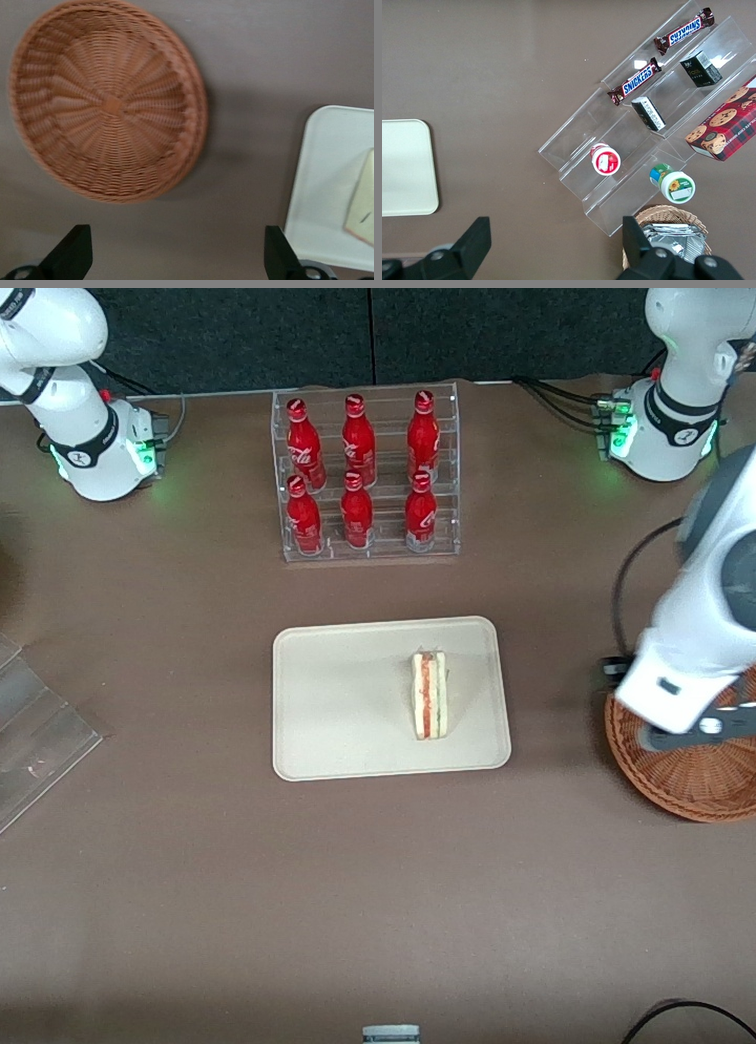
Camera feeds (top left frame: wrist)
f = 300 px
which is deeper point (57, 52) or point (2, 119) Between point (57, 52) and point (2, 119), the greater distance from the camera belongs to point (2, 119).
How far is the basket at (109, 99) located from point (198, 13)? As the crow flies, the basket at (109, 99) to point (198, 13) is 18.2 cm.
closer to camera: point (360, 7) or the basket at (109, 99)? Looking at point (360, 7) and the basket at (109, 99), the camera sits closer to point (360, 7).
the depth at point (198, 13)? The distance between the lens and point (198, 13) is 40.3 cm.
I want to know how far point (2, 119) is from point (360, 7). The Euclidean distance from point (2, 119) to point (360, 7) measures 57.9 cm.
